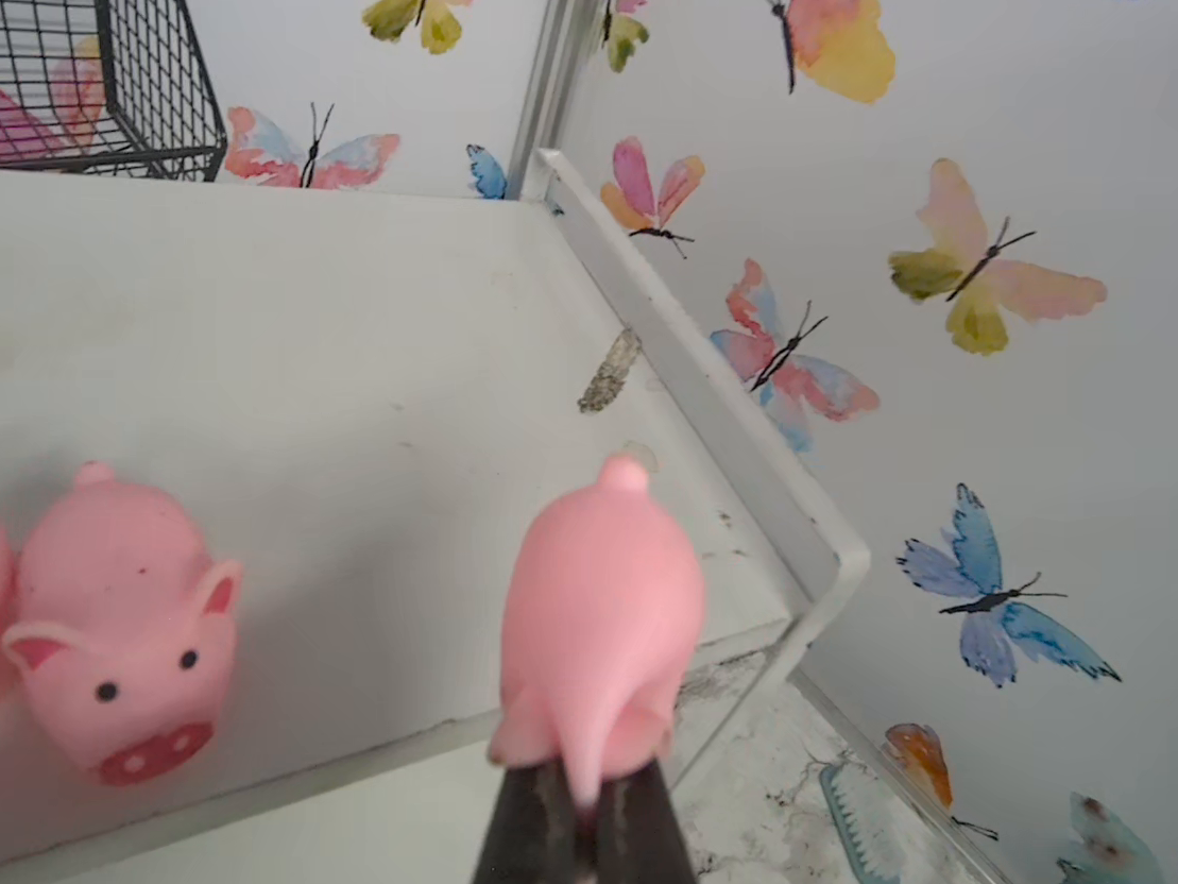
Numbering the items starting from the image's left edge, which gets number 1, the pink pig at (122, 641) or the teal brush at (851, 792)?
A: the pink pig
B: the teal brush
A
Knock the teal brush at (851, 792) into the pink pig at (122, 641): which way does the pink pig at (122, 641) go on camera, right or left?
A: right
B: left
B
